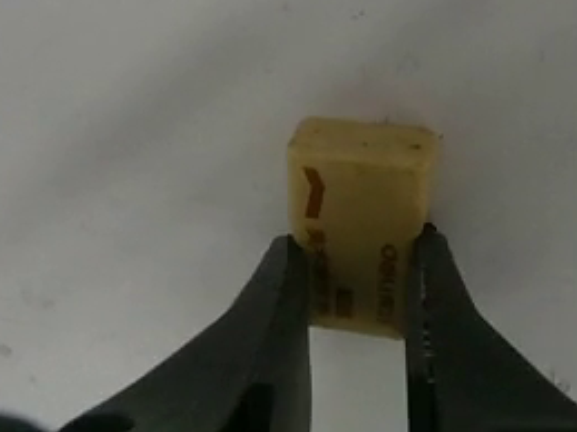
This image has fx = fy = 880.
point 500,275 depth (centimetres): 15.0
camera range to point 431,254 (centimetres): 12.8
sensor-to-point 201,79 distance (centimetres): 14.3
